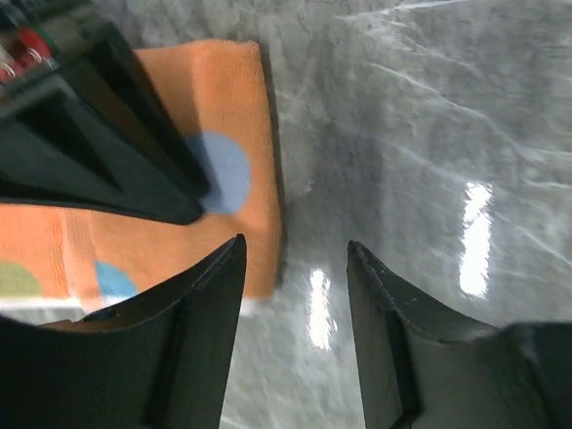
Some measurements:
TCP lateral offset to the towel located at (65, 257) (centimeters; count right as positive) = -12.7
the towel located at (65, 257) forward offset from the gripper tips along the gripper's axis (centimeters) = 2.5
